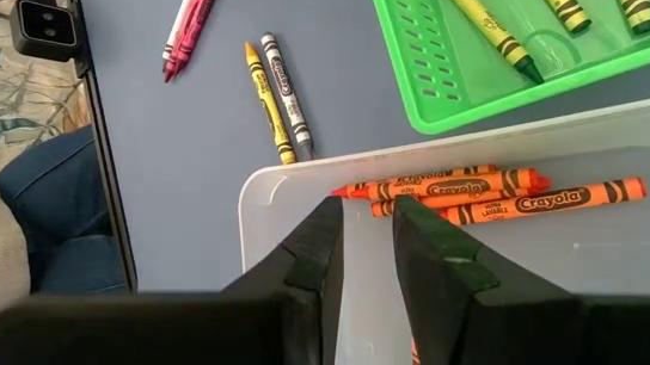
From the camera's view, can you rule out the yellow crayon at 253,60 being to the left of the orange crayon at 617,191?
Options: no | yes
no
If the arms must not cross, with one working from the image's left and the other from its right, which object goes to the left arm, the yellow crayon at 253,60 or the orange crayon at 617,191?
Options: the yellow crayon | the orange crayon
the yellow crayon
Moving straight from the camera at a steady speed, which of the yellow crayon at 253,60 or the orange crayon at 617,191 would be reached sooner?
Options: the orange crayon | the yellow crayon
the orange crayon
